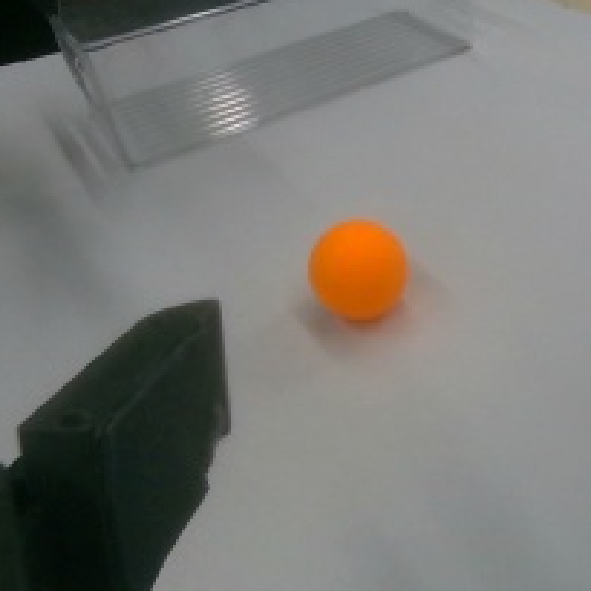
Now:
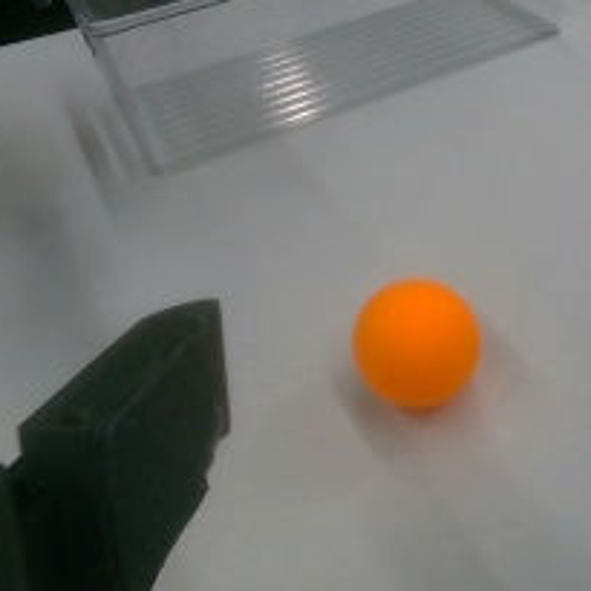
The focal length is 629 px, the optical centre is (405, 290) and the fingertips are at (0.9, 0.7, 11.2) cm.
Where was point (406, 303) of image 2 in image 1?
[349, 237]
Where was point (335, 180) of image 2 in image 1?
[286, 167]
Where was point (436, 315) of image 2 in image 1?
[373, 246]
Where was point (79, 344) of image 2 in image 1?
[79, 317]
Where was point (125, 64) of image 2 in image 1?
[106, 77]
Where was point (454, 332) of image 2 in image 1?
[386, 260]
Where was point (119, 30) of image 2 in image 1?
[104, 45]
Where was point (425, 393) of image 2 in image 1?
[366, 306]
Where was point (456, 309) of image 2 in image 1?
[388, 243]
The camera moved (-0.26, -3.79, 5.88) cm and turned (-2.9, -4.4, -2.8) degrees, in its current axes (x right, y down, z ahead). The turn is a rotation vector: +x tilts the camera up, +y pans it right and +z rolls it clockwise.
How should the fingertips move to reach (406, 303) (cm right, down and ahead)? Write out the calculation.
In image 1: (349, 237)
Lens distortion: small
Without the rotation = (349, 237) rotated by (2.9, 4.4, 2.8) degrees = (401, 204)
Disparity in y = 204 - 303 = -99 px
Pixels from centre = 204 - 290 = -86 px
Depth = (focal length * move down - pixels from centre * move ahead) / disparity = (629 * (-3.79) - (-86) * 5.88) / (-99) = (-2383.91 - (-505.68)) / (-99) = -1878.23 / (-99) = 19.0 cm
Right of the camera = (x - centre x) * depth / focal length = (406 - 405) * 19.0 / 629 = 0.0 cm
Down from the camera = (y - centre y) * depth / focal length = (303 - 290) * 19.0 / 629 = 0.4 cm
Offset = (right, down, depth) - fingertips = (0.0, 0.4, 19.0) - (0.9, 0.7, 11.2) = (-0.9, -0.3, 7.8) cm
Between the fingers? no
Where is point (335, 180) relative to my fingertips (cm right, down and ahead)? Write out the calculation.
In image 1: (286, 167)
Lens distortion: small
Without the rotation = (286, 167) rotated by (2.9, 4.4, 2.8) degrees = (341, 131)
Disparity in y = 131 - 180 = -49 px
Pixels from centre = 131 - 290 = -159 px
Depth = (focal length * move down - pixels from centre * move ahead) / disparity = (629 * (-3.79) - (-159) * 5.88) / (-49) = (-2383.91 - (-934.92)) / (-49) = -1448.99 / (-49) = 29.6 cm
Right of the camera = (x - centre x) * depth / focal length = (335 - 405) * 29.6 / 629 = -3.3 cm
Down from the camera = (y - centre y) * depth / focal length = (180 - 290) * 29.6 / 629 = -5.2 cm
Offset = (right, down, depth) - fingertips = (-3.3, -5.2, 29.6) - (0.9, 0.7, 11.2) = (-4.2, -5.9, 18.4) cm
Between the fingers? no
